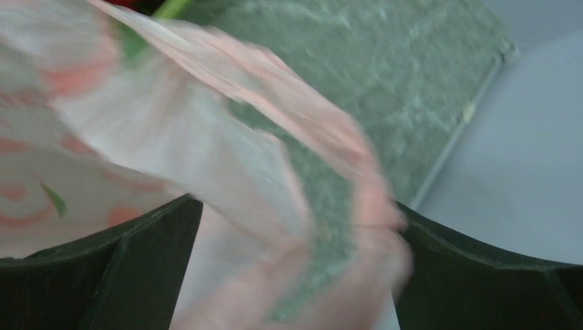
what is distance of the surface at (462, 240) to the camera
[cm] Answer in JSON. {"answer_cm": 8.7}
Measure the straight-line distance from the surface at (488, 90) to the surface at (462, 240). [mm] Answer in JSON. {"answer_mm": 555}
